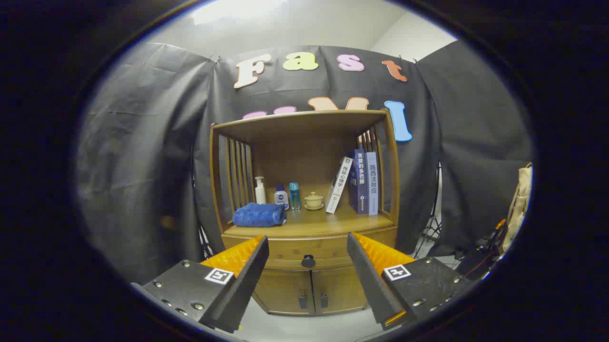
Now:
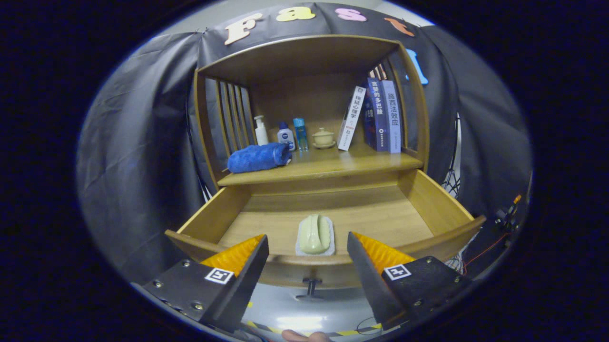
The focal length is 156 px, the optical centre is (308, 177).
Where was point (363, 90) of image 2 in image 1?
[350, 160]
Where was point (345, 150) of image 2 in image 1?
[332, 213]
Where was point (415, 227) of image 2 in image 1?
hidden
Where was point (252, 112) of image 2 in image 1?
[253, 168]
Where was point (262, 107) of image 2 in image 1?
[262, 164]
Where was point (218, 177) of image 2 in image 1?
[224, 228]
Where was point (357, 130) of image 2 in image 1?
[343, 195]
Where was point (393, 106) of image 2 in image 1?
[373, 176]
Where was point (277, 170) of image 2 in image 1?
[275, 228]
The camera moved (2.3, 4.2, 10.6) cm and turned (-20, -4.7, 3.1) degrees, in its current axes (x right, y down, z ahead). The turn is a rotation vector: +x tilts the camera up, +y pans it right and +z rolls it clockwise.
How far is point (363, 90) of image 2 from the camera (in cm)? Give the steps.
In image 1: (350, 160)
Lens distortion: too large to triangulate
Depth by eye ~ 39.5 cm
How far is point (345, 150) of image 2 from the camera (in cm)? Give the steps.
In image 1: (332, 213)
Lens distortion: small
With the camera's turn undone = (332, 213) rotated by (20, 4.7, -3.1) degrees = (345, 156)
Parallax in y = 156 - 150 = 6 px, too small to triangulate
Depth by eye ~ 49.3 cm
